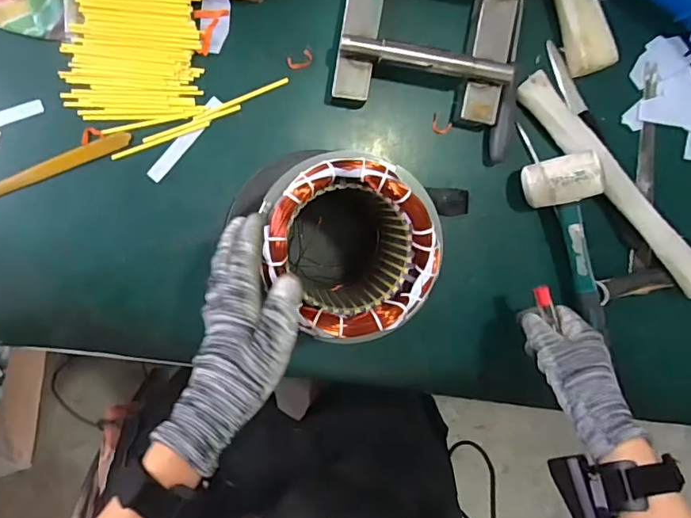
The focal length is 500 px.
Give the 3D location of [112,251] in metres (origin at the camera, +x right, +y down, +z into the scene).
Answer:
(-0.255, -0.008, 0.518)

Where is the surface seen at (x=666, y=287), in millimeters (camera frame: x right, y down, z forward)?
(351, 31, 604)

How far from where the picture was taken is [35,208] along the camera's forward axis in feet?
1.638

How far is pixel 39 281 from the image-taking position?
0.503 meters

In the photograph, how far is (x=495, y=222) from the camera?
58.1 cm

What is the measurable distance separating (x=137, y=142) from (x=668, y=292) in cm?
61.0

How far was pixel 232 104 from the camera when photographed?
527 millimetres

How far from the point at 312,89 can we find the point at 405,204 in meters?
0.219

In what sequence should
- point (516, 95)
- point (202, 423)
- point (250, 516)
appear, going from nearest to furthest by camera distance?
point (202, 423) < point (250, 516) < point (516, 95)

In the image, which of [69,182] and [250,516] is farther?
[69,182]

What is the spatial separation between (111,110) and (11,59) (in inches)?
4.41

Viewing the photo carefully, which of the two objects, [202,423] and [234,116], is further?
[234,116]

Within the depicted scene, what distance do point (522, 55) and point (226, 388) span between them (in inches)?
18.45

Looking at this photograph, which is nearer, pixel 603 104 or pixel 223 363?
pixel 223 363

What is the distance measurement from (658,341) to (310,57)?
51.8 cm

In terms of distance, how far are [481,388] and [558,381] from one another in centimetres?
13.2

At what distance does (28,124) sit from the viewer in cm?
49.4

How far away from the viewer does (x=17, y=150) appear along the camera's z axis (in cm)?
49.4

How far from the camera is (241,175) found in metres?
0.537

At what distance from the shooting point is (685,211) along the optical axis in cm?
60.1

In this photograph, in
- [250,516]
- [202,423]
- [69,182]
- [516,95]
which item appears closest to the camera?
[202,423]

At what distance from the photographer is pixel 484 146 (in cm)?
57.0

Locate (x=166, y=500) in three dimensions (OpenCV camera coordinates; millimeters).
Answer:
(-113, 150, 301)
